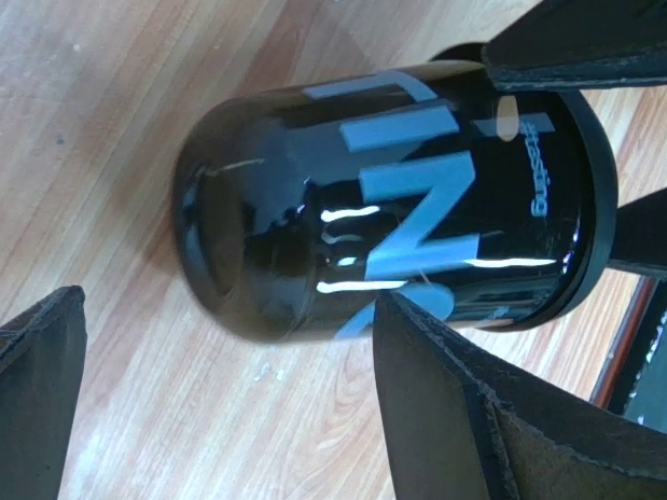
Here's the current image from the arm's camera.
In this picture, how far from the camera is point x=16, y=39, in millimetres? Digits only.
166
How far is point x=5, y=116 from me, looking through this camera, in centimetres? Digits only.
16.7
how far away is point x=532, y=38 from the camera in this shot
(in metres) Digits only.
0.167
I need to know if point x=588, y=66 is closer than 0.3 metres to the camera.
Yes
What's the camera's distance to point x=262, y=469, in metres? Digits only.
0.246
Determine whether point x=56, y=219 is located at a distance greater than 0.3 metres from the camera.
No
